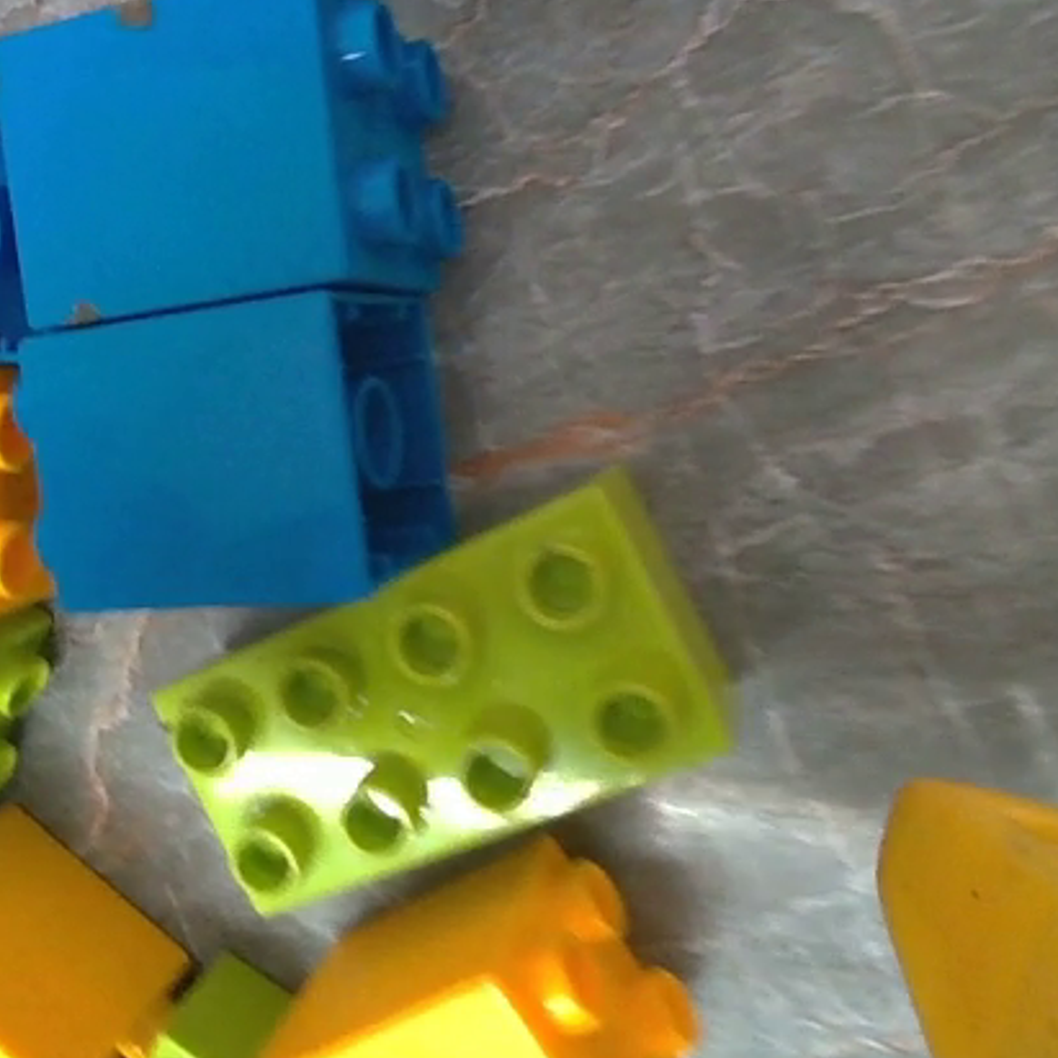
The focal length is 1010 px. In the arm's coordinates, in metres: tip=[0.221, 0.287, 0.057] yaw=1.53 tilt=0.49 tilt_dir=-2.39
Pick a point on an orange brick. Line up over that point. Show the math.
Orange brick: pixel (449, 1000)
Going straight down, the gripper lands at: (474, 749)
Gap right in the image ≈ 0.000 m
Gap up in the image ≈ -0.023 m
Image right, in the arm's axes = (cos(yaw), sin(yaw)) = (cos(1.53), sin(1.53)) = (0.041, 0.999)
Image up, in the arm's axes = (-sin(yaw), cos(yaw)) = (-0.999, 0.041)
Move = gap right · image right + gap up · image up = 0.000 · (0.041, 0.999) + (-0.023) · (-0.999, 0.041) = (0.023, -0.001) m
Target = tip + move = (0.221, 0.287) + (0.023, -0.001) = (0.244, 0.286) m
Length of the move = √(0.023² + (-0.001)²) = 0.023 m
Lined up to begin with (within 0.02 m)? 0.023 ≥ 0.02, so no
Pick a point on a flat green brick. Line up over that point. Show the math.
Flat green brick: pixel (438, 675)
Going straight down, the gripper lands at: (474, 749)
Gap right in the image ≈ -0.004 m
Gap up in the image ≈ 0.009 m
Image right, in the arm's axes = (cos(yaw), sin(yaw)) = (cos(1.53), sin(1.53)) = (0.041, 0.999)
Image up, in the arm's axes = (-sin(yaw), cos(yaw)) = (-0.999, 0.041)
Move = gap right · image right + gap up · image up = -0.004 · (0.041, 0.999) + 0.009 · (-0.999, 0.041) = (-0.009, -0.004) m
Target = tip + move = (0.221, 0.287) + (-0.009, -0.004) = (0.212, 0.283) m
Length of the move = √((-0.009)² + (-0.004)²) = 0.010 m
Lined up to begin with (within 0.02 m)? 0.010 < 0.02, so yes
